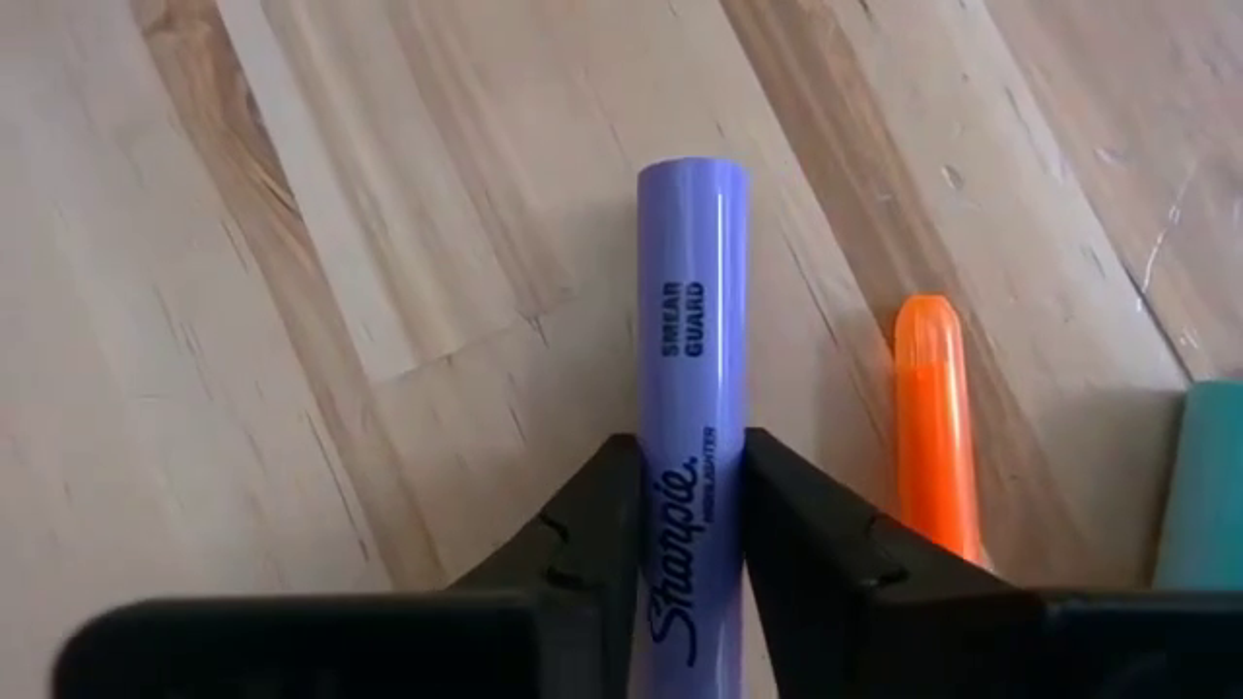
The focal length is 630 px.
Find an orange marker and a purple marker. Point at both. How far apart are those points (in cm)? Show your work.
Orange marker: pixel (929, 367), depth ≈ 9.4 cm
Purple marker: pixel (692, 187), depth ≈ 8.2 cm
Offset across the image ≈ 4.4 cm
Depth offset = 9.4 - 8.2 = 1.2 cm
Distance = sqrt(offset across the image^2 + depth offset^2) = sqrt(4.4^2 + 1.2^2) = 4.6 cm
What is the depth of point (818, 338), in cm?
9.8
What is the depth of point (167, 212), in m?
0.09
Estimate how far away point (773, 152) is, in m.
0.10
